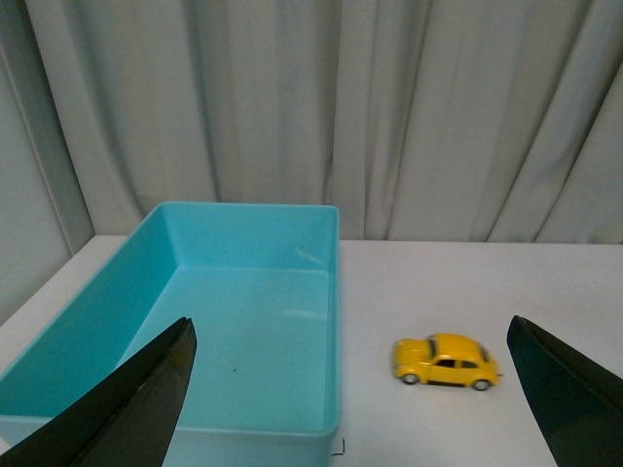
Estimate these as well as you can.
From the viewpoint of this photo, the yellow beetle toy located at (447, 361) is 37.7 cm away.
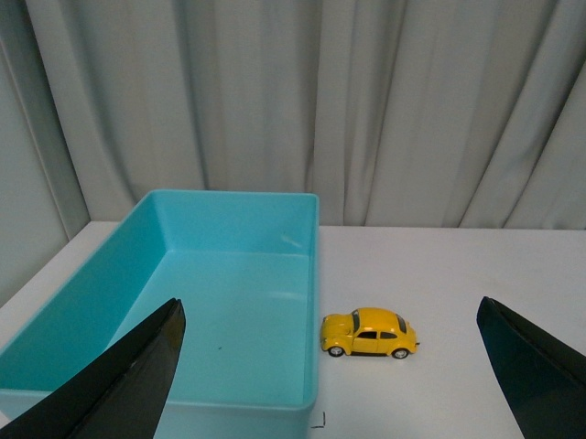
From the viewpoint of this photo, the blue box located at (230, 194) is 51.1 cm away.
